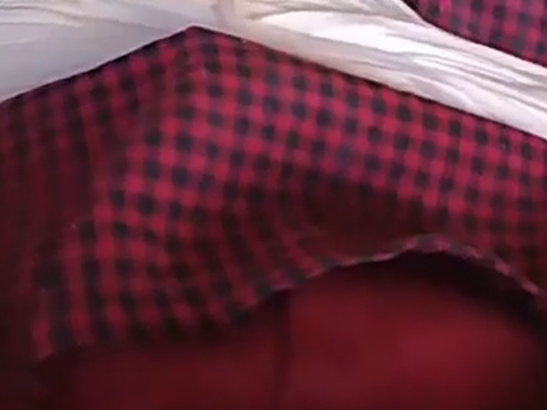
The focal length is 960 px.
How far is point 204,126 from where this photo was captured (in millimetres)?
300

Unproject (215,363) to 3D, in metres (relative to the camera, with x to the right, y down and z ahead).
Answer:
(-0.015, 0.041, 0.253)

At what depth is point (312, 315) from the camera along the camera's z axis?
0.27 m

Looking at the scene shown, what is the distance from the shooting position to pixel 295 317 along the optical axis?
264mm

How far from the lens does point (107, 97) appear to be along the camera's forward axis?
0.32 metres

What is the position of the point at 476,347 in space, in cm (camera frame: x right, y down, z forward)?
(5.8, 4.0, 27.6)

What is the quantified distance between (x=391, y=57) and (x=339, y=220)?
0.07 m

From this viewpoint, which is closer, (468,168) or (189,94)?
(189,94)

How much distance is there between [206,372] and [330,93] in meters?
0.12

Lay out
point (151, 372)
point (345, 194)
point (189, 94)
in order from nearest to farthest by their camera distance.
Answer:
point (151, 372) < point (189, 94) < point (345, 194)

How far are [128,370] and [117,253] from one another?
0.04 m

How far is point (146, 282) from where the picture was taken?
271 mm

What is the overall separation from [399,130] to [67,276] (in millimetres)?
132

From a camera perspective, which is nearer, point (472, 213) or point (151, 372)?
point (151, 372)

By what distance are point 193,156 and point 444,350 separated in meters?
0.10

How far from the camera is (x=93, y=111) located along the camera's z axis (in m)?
0.32

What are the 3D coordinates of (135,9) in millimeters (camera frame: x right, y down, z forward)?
(-52, -73, 360)

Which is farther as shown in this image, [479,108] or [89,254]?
[479,108]

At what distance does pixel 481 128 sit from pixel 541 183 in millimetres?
30

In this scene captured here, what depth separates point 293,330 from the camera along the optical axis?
0.26 m

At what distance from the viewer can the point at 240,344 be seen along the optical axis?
260mm

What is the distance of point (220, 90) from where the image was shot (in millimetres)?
307

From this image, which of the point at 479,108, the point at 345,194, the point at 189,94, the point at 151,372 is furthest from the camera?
the point at 479,108
